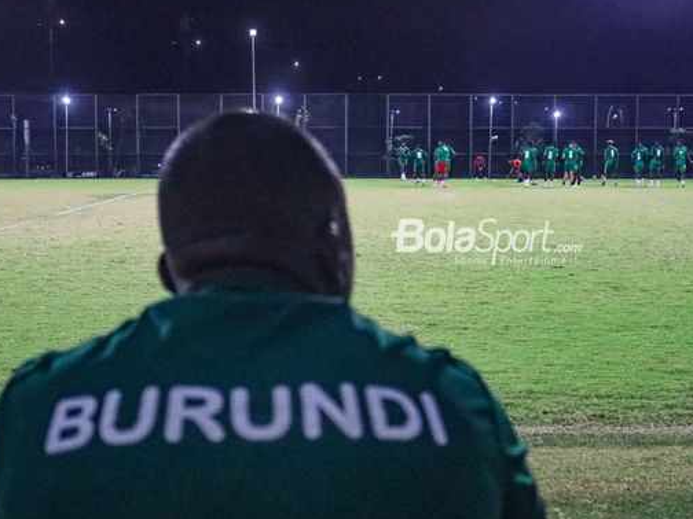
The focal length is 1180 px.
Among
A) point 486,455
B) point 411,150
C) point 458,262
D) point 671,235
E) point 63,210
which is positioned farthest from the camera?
point 411,150

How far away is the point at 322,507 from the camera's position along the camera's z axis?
1319 millimetres

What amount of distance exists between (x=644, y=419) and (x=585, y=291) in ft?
18.7

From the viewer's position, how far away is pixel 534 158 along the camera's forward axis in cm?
4720

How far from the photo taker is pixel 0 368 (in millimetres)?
8251

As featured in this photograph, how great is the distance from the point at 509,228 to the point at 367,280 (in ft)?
25.1

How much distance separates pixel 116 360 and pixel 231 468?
22 centimetres

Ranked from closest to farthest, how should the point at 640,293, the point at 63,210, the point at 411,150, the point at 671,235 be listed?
the point at 640,293
the point at 671,235
the point at 63,210
the point at 411,150

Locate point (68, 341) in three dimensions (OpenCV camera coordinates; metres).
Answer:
(-2.20, 0.65, 9.33)

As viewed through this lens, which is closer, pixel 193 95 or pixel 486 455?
pixel 486 455

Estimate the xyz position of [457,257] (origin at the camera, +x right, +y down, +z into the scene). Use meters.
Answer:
(1.50, -0.03, 15.95)

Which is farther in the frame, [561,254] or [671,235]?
[671,235]

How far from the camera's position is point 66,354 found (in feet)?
4.93

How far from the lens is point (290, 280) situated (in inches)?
60.0

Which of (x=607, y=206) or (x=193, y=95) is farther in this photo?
(x=193, y=95)

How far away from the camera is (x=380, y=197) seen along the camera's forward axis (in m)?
33.4

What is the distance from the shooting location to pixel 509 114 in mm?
61640

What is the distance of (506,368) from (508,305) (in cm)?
316

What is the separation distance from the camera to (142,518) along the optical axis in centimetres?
133

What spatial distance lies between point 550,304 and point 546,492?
668cm

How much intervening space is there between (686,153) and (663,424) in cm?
4885

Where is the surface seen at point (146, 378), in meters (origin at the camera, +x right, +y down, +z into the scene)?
(-0.24, 0.14, 1.39)

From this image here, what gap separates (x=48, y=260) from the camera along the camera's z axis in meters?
15.4
